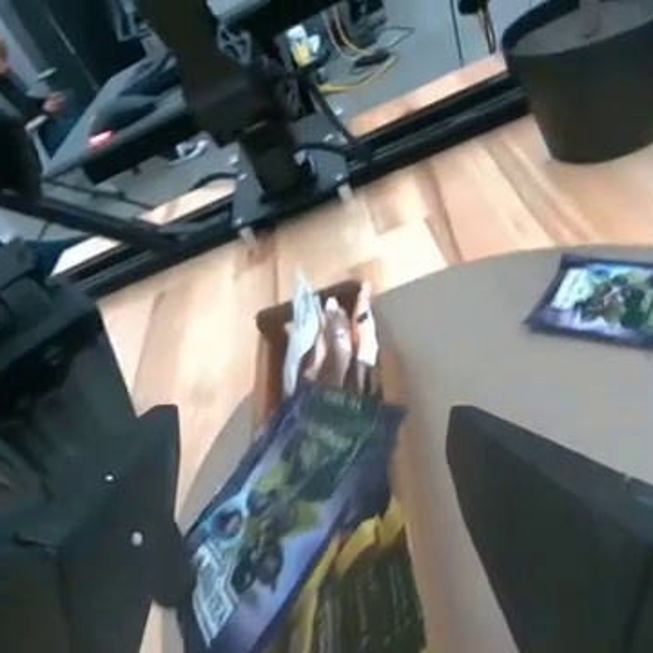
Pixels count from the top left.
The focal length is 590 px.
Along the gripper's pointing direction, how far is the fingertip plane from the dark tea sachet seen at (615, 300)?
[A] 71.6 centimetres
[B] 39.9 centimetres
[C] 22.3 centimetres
C
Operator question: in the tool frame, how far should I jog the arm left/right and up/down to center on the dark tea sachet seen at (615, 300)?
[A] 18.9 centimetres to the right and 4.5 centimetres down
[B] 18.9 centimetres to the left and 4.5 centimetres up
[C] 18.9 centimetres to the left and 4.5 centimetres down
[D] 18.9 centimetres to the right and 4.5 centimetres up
A
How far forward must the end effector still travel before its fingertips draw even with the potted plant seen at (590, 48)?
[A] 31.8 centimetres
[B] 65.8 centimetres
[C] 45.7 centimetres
A
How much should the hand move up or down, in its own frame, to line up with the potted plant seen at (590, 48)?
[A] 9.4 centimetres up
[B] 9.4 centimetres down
A
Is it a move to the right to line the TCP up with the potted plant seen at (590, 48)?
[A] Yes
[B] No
A
